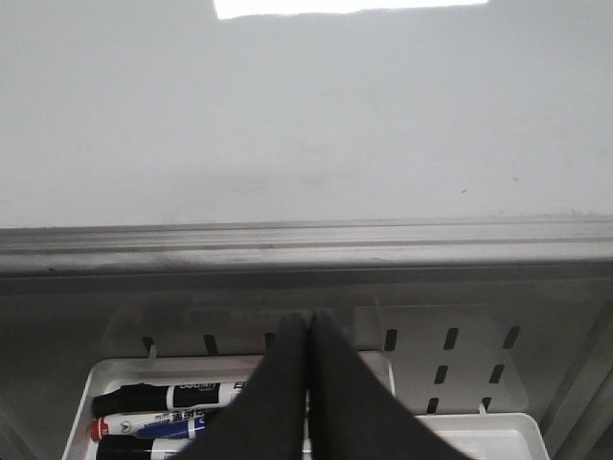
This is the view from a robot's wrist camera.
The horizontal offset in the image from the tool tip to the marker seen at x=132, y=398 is 112 mm to the left.
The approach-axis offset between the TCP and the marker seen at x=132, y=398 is 146 mm.
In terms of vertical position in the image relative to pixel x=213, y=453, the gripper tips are further up.
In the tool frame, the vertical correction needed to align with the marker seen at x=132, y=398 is 142 mm down.
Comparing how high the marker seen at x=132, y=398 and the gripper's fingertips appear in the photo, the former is lower.
